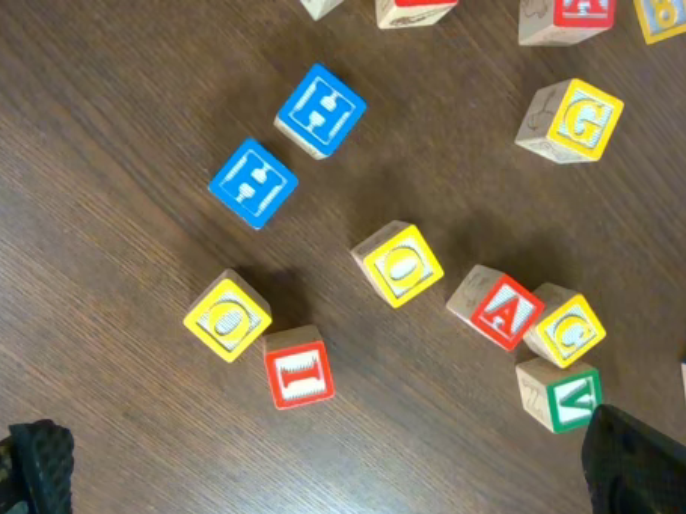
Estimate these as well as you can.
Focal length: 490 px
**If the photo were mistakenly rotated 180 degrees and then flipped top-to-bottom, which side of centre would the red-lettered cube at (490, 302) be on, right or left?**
left

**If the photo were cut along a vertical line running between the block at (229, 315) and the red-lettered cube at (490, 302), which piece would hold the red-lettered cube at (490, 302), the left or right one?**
right

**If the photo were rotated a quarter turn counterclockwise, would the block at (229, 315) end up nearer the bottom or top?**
bottom

